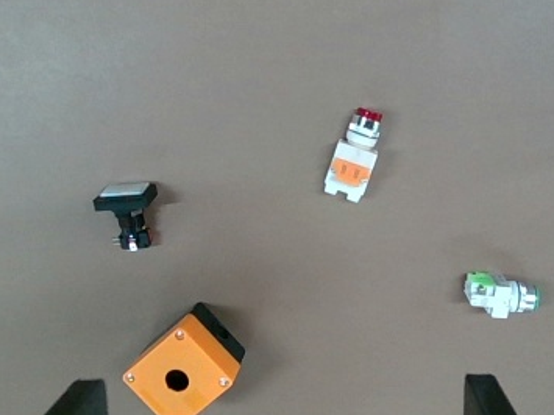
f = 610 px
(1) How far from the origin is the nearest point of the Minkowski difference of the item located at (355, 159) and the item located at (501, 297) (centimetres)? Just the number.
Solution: 12.2
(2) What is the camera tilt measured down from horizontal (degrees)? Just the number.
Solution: 74
